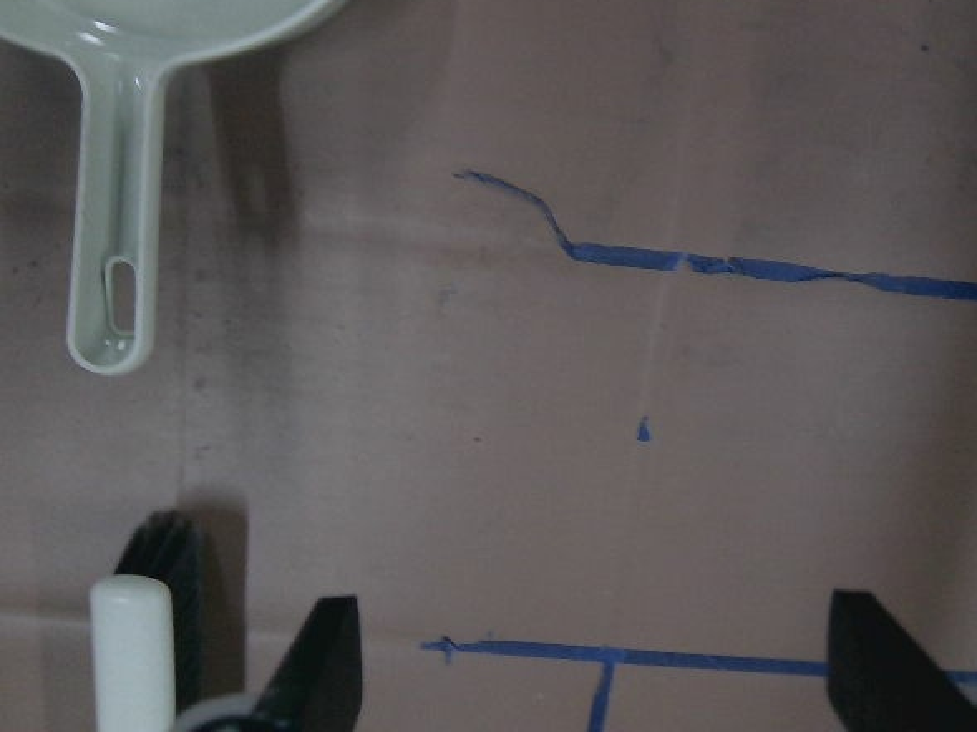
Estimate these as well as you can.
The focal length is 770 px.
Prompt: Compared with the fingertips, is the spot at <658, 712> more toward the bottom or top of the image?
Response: bottom

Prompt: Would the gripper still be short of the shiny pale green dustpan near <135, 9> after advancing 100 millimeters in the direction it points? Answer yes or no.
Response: yes

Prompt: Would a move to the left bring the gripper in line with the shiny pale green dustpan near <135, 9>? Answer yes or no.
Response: yes

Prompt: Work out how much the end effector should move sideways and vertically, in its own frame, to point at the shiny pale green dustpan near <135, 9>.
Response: left: 202 millimeters / up: 188 millimeters

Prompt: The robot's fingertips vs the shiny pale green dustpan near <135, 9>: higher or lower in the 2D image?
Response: lower

